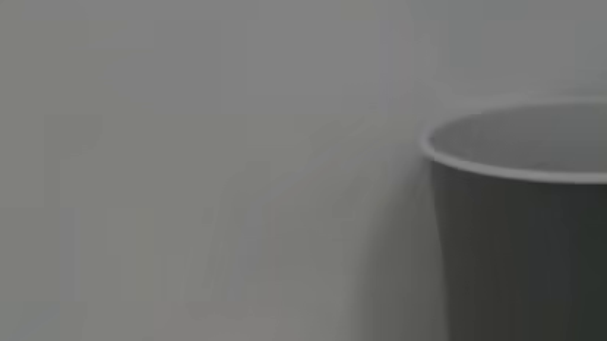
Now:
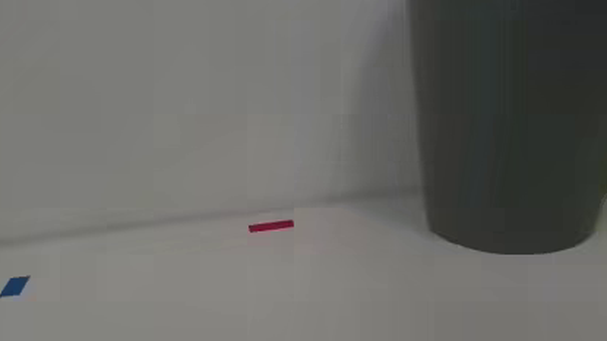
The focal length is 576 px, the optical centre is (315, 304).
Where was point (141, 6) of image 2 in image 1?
[89, 209]
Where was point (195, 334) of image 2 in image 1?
out of view
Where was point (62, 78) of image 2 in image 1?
out of view
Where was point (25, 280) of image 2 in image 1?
out of view
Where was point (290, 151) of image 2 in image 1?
out of view
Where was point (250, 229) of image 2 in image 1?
out of view
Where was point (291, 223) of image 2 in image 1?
out of view
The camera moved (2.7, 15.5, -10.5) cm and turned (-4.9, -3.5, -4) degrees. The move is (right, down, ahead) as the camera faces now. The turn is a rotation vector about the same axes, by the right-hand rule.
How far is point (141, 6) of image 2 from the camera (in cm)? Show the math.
Match in image 1: (89, 209)
Lens distortion: small
Without the rotation = (89, 209) rotated by (4.9, 3.5, 4) degrees = (134, 146)
Disparity in y = 146 − 6 = 140 px
Pixels from centre = 146 − 304 = -158 px
Depth = (focal length × move down − pixels from centre × move ahead) / disparity = (576 × 15.5 − (-158) × (-10.5)) / 140 = (8928 − 1659) / 140 = 7269 / 140 = 51.9 cm
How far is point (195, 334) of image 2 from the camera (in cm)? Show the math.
Match in image 1: out of view, so can't triangulate
Estimated depth ≈ 43.9 cm
